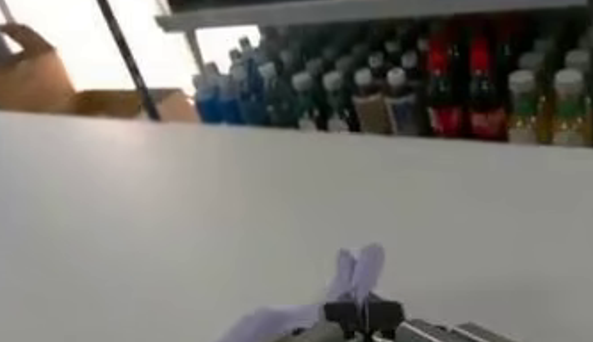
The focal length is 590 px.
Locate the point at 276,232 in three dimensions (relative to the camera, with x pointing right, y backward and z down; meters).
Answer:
(-0.011, -0.344, 0.036)

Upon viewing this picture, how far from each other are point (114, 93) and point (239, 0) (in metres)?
1.750

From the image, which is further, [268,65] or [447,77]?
[268,65]

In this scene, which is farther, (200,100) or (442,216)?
(200,100)

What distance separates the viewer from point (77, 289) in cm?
36.2

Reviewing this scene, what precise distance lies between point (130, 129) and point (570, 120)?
640 millimetres

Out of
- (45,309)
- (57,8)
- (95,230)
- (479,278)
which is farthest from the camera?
(57,8)

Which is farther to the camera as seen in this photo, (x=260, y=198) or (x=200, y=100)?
(x=200, y=100)

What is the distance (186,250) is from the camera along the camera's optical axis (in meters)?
0.360

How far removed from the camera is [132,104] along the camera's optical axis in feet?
8.706

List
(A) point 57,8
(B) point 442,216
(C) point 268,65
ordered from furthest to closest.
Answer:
1. (A) point 57,8
2. (C) point 268,65
3. (B) point 442,216

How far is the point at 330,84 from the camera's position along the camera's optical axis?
1.097 meters

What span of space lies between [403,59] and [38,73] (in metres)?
2.116

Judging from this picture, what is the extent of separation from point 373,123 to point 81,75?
218.3 cm

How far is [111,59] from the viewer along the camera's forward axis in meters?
2.643

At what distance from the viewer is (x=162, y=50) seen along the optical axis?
2404mm

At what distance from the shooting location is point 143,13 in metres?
2.342

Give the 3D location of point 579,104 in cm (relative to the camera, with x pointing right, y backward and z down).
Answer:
(41.8, -83.7, -9.9)

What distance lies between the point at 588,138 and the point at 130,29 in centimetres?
199.4

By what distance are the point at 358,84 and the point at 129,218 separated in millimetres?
712

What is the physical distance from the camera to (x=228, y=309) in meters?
0.301

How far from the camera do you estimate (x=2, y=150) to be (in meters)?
0.616

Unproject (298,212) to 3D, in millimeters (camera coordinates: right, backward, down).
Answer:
(2, -355, 25)
